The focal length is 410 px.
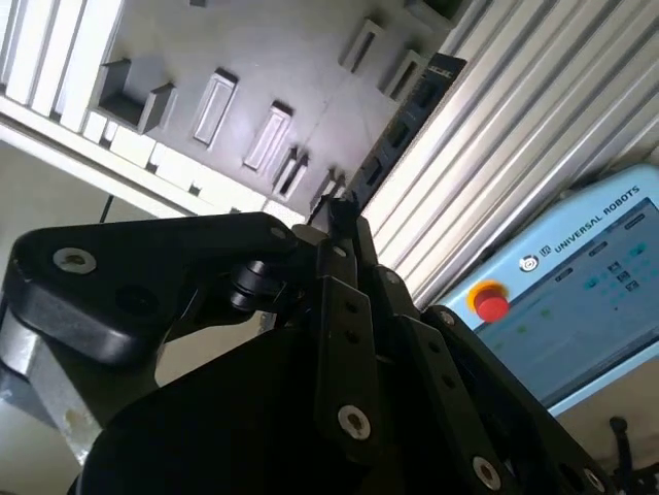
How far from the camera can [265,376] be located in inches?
2.89

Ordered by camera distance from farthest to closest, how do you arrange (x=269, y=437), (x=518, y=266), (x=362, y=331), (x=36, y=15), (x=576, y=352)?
(x=576, y=352) > (x=518, y=266) > (x=36, y=15) > (x=362, y=331) > (x=269, y=437)

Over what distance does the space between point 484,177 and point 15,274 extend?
355 millimetres

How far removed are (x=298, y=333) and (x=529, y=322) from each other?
38.3cm

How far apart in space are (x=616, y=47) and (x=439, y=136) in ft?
0.48

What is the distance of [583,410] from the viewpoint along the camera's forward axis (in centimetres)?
175.4

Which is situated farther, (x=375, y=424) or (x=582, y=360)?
(x=582, y=360)

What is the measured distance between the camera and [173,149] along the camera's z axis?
12.99 inches

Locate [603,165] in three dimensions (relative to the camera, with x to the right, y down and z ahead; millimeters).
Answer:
(243, -72, 356)

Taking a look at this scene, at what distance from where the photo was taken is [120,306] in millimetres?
69

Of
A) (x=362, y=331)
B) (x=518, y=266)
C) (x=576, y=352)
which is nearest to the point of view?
(x=362, y=331)

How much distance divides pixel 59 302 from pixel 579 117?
386 millimetres

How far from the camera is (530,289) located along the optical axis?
1.261ft

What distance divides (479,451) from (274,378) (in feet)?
0.12

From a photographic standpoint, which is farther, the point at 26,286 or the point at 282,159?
the point at 282,159

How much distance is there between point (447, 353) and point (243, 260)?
5.2 cm

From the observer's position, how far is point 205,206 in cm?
36.4

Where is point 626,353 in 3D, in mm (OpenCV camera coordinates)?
(317, 113, 428)

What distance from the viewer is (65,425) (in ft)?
0.21

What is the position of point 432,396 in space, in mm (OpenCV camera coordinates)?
(19, 28, 75)

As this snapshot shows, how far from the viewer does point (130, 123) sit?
0.28 metres

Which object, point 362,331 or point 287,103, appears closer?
point 362,331

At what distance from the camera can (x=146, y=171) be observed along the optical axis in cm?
34.7
